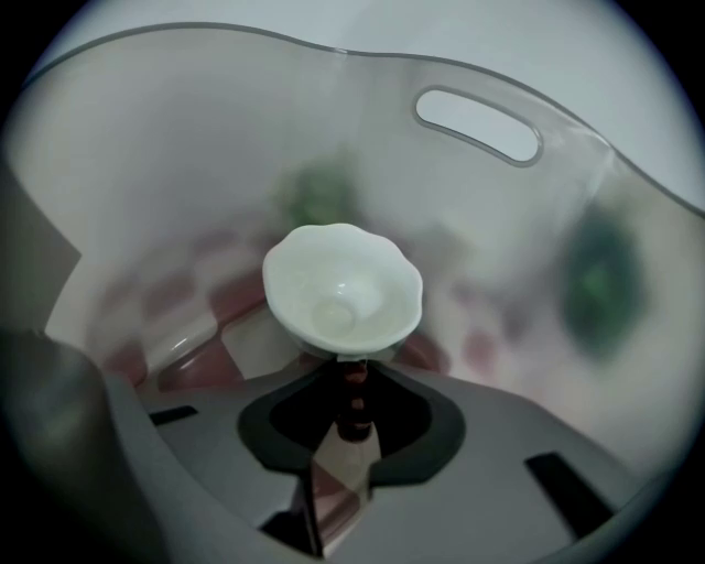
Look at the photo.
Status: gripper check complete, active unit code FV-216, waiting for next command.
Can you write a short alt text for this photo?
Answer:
A wrist-camera view of a small white dish with a wavy rim in front of a translucent curved wall with a handle slot.
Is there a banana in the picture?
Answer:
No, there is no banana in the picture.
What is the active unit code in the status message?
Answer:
The active unit code is FV-216.
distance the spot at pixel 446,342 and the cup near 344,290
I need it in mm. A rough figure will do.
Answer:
136
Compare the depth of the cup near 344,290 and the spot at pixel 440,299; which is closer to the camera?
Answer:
cup near 344,290
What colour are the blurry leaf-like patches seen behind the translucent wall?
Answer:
The blurry patches are green.
